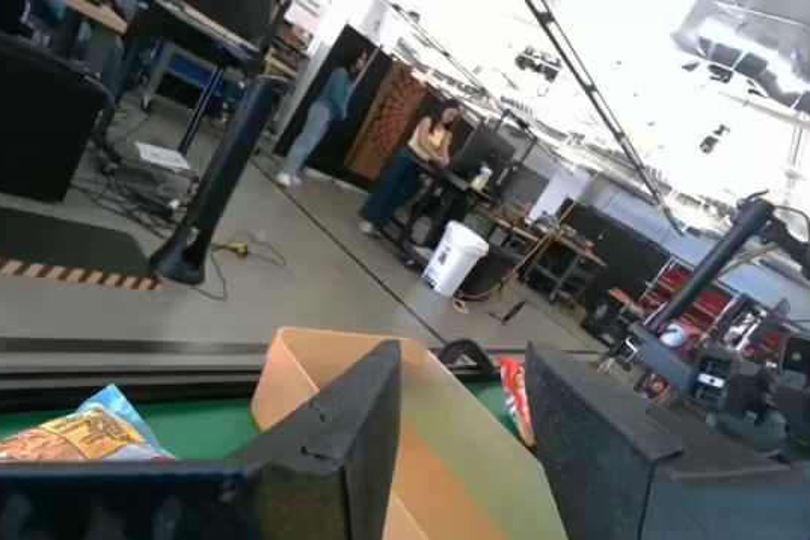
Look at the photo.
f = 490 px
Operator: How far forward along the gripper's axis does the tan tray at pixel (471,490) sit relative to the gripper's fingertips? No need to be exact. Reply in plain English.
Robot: About 25 cm along the axis.
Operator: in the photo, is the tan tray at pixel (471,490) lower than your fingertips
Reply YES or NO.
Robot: YES.
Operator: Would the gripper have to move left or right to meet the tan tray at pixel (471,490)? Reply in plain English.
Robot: From what I can see, right.
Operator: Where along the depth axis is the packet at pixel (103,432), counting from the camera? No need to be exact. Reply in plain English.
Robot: Roughly 24 cm from the viewpoint.
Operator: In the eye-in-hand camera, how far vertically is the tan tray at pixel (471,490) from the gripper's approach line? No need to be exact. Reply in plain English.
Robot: Around 27 cm down, I think.
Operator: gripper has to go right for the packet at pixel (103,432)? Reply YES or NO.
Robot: NO.
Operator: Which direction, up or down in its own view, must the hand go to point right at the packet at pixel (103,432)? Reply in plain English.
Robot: I'd say down.
